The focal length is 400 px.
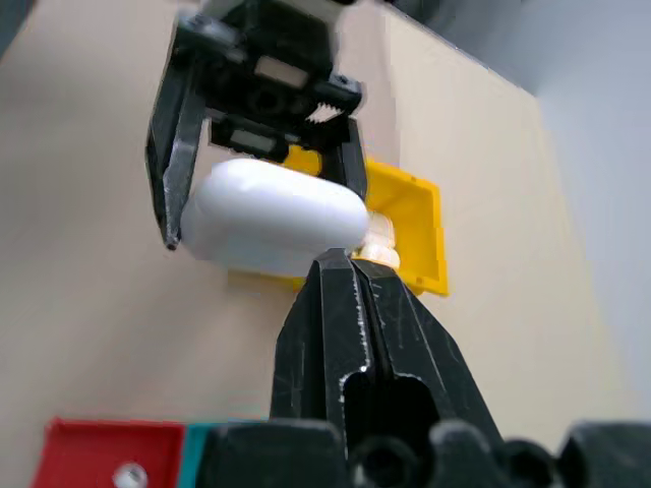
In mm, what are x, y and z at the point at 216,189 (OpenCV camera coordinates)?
(-29, -15, 110)

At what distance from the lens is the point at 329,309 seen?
2.61 inches

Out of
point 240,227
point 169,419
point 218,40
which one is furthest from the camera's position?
point 169,419

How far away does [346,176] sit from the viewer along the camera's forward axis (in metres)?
0.172

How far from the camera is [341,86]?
0.165 meters

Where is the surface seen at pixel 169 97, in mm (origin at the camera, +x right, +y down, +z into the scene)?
(-52, -50, 136)

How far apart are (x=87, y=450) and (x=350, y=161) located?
23.0cm

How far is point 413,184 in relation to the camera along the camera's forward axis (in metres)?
0.383

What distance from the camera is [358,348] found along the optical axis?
0.061 m

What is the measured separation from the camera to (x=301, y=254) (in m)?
0.128

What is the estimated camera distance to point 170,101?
13.5cm

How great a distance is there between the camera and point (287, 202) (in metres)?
0.115

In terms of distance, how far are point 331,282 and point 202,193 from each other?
5.7 centimetres

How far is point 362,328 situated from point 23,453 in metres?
0.268

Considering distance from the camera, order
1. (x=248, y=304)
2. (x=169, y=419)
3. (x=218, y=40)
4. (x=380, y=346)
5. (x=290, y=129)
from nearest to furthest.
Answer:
(x=380, y=346)
(x=218, y=40)
(x=290, y=129)
(x=169, y=419)
(x=248, y=304)

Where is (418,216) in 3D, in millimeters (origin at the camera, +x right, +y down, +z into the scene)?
(96, -27, 396)

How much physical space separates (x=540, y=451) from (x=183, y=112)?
5.21 inches

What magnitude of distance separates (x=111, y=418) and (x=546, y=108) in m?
0.879

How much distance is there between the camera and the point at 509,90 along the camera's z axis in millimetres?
835

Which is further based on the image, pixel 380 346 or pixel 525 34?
pixel 525 34

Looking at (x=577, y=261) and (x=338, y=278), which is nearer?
(x=338, y=278)

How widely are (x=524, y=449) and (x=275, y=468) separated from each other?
32mm

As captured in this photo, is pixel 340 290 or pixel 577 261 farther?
pixel 577 261
